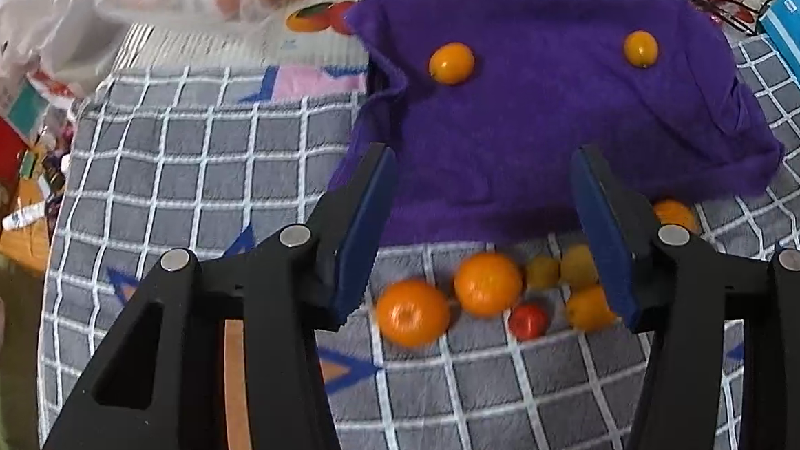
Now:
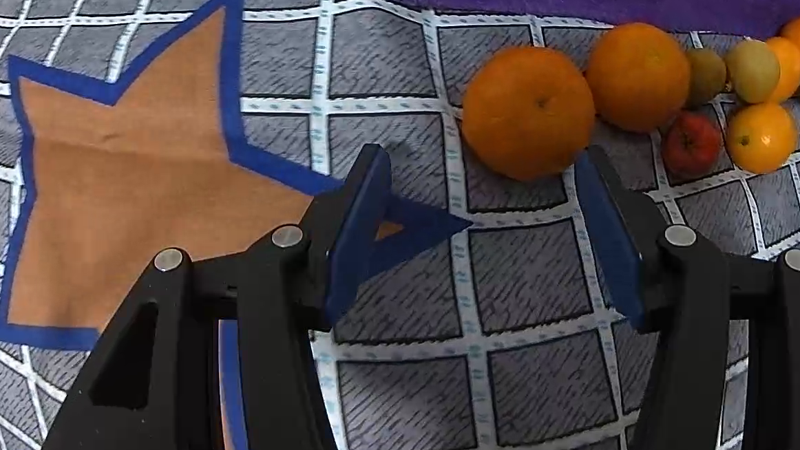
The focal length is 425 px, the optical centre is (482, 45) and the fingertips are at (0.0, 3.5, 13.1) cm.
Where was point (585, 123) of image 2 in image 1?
[440, 322]
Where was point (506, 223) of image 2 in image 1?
[407, 366]
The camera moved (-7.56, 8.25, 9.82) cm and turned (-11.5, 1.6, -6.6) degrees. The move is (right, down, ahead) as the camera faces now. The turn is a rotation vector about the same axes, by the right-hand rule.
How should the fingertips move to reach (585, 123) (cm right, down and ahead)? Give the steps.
Match in image 1: (440, 322)
Lens distortion: too large to triangulate
Depth by eye ≈ 12.4 cm
Right of the camera = (x − centre x) × depth / focal length = (585 − 482) × 12.4 / 425 = 3.0 cm
Down from the camera = (y − centre y) × depth / focal length = (123 − 45) × 12.4 / 425 = 2.3 cm
From the fingertips = (right, down, depth) − fingertips = (3.0, 2.3, 12.4) − (0.0, 3.5, 13.1) = (3.0, -1.2, -0.7) cm
Between the fingers? maybe
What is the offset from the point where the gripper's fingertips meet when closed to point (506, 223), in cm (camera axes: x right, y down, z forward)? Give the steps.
Match in image 1: (407, 366)
Lens distortion: too large to triangulate
Depth by eye ≈ 12.2 cm
Right of the camera ≈ 0.7 cm
Down from the camera ≈ 5.4 cm
From the fingertips = (right, down, depth) − fingertips = (0.7, 5.4, 12.2) − (0.0, 3.5, 13.1) = (0.7, 1.9, -0.9) cm
Between the fingers? maybe
